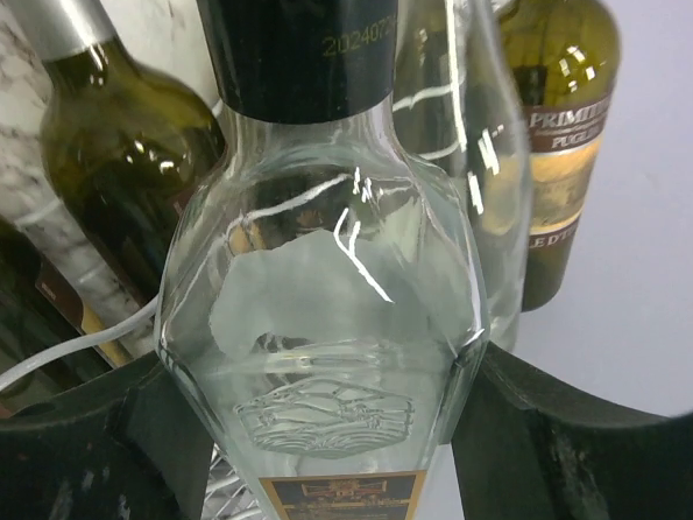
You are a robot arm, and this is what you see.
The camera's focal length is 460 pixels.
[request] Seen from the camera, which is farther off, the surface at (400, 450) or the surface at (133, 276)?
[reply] surface at (133, 276)
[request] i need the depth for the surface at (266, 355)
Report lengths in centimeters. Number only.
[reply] 9.1
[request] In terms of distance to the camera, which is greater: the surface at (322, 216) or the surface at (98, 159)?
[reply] surface at (98, 159)
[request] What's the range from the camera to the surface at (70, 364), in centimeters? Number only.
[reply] 18.9
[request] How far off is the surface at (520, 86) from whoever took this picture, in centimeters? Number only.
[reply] 21.4
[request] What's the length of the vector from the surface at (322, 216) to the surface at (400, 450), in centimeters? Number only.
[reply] 6.3
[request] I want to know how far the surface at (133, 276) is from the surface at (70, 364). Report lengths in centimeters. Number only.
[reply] 4.4
